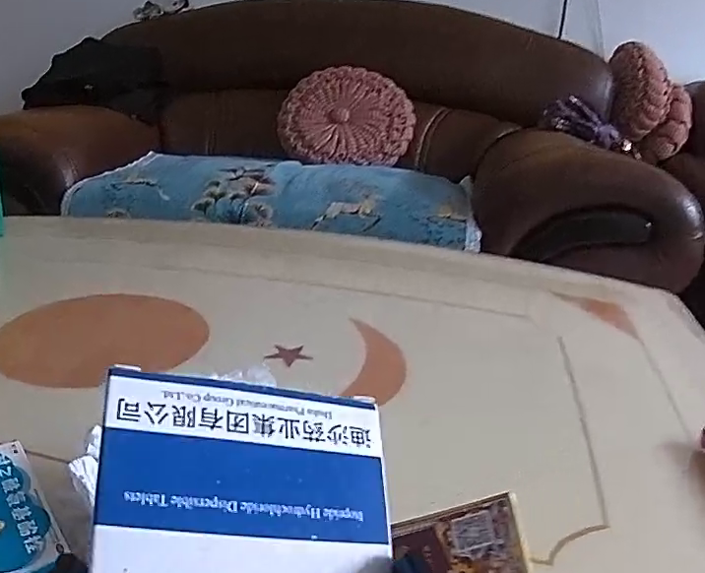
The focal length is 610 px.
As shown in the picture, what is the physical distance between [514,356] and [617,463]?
0.159 meters

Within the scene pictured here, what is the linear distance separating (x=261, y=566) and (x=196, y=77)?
1923mm

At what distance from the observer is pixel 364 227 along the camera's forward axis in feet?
3.950

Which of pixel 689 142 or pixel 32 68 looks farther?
pixel 32 68

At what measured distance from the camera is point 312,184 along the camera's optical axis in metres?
1.324

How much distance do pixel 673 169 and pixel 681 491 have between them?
146.5 centimetres

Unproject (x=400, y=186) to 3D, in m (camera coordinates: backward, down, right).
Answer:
(-1.360, -0.227, 0.111)

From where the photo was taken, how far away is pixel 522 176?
3.908 feet

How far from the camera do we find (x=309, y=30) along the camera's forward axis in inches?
68.57

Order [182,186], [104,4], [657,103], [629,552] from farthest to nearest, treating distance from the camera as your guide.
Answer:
[104,4] > [657,103] > [182,186] > [629,552]

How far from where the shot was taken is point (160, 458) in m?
0.106

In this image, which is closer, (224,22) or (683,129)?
(683,129)

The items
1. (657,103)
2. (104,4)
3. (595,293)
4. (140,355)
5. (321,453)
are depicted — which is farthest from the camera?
(104,4)

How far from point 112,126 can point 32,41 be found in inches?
41.42

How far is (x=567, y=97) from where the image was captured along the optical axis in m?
1.469

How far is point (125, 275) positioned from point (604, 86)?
151.3 centimetres

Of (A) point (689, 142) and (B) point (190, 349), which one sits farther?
(A) point (689, 142)

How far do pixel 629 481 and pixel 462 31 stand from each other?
5.188 feet

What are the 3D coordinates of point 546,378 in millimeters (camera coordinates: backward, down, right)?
(-509, 73, 172)

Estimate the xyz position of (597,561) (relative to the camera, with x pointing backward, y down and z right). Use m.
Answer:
(-0.304, 0.148, 0.148)

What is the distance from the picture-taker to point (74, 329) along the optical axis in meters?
0.526

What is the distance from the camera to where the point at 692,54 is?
1.723 m

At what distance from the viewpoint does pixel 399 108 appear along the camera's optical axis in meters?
1.611
